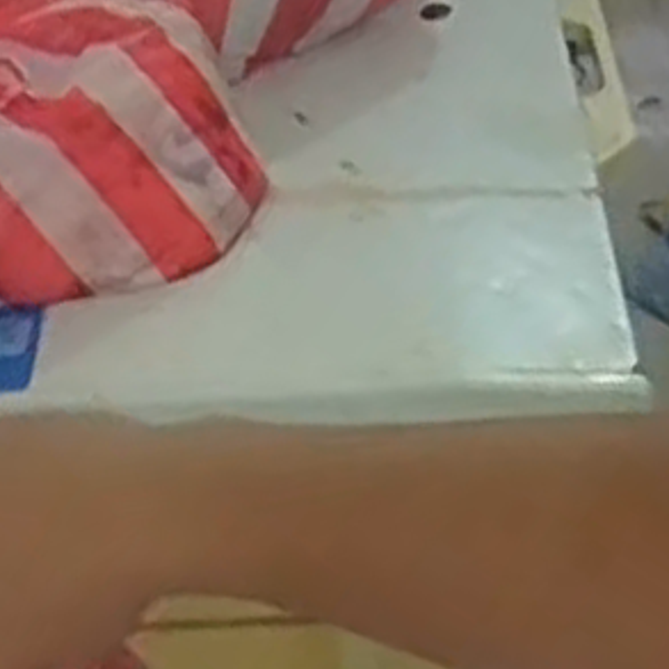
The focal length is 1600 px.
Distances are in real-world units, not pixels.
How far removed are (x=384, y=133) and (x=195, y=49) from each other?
0.514 feet

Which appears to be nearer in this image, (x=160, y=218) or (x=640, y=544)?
(x=640, y=544)

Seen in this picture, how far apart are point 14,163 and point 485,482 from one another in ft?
1.718

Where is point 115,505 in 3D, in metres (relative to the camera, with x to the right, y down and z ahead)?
(-0.064, 0.050, 0.465)

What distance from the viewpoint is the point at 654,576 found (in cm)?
40.5

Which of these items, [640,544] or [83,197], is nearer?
[640,544]

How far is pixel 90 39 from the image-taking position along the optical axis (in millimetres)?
936

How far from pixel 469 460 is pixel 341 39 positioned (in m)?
0.786

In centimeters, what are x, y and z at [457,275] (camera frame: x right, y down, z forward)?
(7.2, -3.5, 94.7)

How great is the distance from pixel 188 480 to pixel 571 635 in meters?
0.116

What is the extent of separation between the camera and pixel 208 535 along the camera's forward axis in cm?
44.9

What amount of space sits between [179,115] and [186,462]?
509 millimetres

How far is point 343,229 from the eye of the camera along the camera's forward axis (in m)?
0.990

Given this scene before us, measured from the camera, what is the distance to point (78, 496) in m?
0.469

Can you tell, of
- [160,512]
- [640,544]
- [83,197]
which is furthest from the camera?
[83,197]

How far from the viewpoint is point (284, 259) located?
0.960 m

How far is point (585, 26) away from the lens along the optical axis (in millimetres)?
1200

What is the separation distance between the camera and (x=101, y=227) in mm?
913

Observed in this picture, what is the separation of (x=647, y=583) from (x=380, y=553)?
0.069 m

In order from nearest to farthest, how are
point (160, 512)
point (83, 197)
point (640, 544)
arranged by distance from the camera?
point (640, 544), point (160, 512), point (83, 197)

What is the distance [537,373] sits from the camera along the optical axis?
2.851 feet

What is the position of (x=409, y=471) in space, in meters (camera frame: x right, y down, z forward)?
(0.020, 0.036, 0.423)
